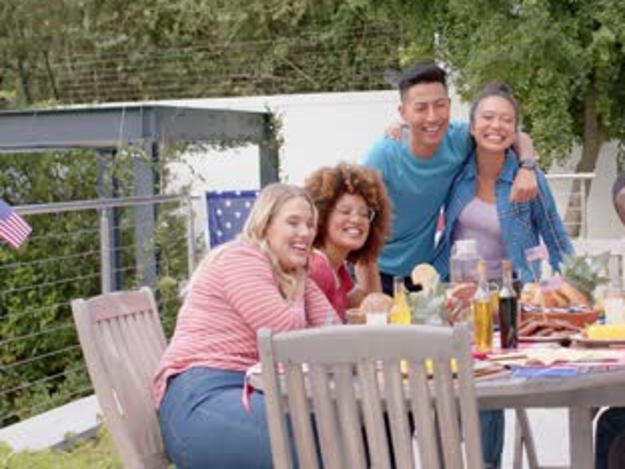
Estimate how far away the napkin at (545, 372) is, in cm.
322.9
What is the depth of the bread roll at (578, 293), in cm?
435.5
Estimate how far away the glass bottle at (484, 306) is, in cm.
372.3
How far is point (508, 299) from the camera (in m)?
3.779
